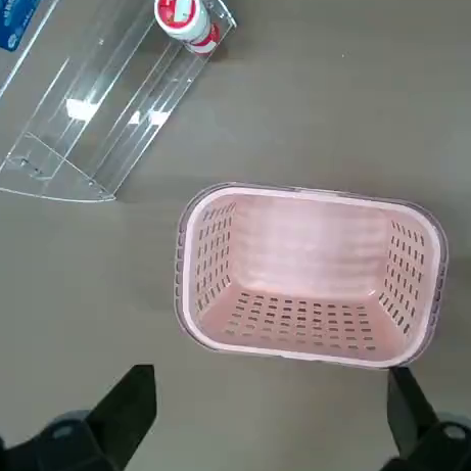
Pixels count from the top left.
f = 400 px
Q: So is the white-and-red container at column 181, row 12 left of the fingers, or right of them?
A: Left.
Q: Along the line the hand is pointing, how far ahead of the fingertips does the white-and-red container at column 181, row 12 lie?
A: About 12.6 inches.
